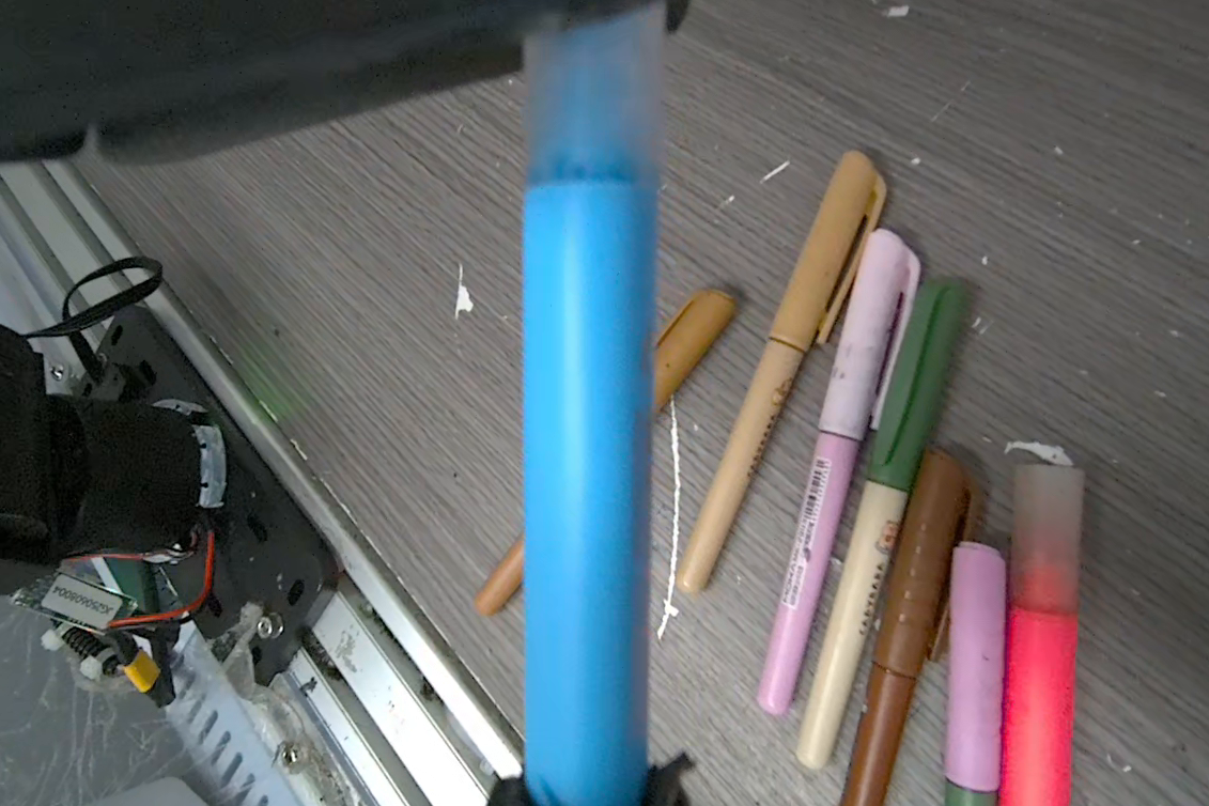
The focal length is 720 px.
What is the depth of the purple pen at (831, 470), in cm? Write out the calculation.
Real span ≈ 13.6 cm
Edges: (764, 710), (898, 236)
Span in the image = √((898 - 764)² + (710 - 236)²) = 493 px
Depth = focal length · real span / span in the image = 720 · 13.6 / 493 = 19.9 cm
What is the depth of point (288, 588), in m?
0.300
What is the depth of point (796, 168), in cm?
23.6
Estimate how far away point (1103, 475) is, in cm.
19.0
